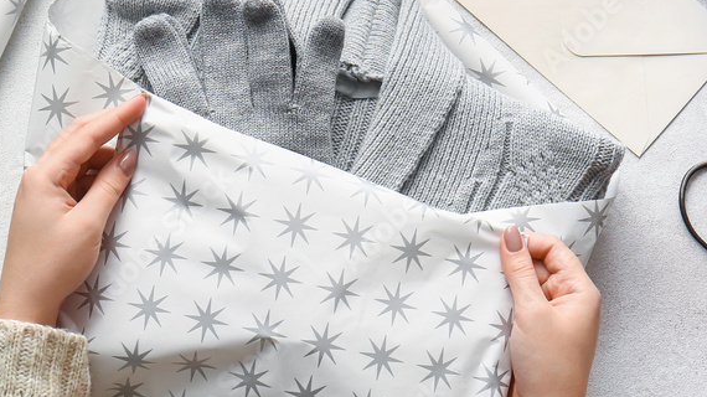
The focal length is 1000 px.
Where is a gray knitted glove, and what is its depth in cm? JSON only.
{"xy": [247, 68], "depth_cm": 65.2}
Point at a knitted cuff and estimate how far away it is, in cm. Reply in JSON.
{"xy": [31, 362], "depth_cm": 58.8}
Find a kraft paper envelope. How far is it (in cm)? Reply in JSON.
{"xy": [598, 19], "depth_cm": 71.0}
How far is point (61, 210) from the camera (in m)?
0.603
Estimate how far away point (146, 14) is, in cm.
66.9
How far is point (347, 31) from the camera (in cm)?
64.9
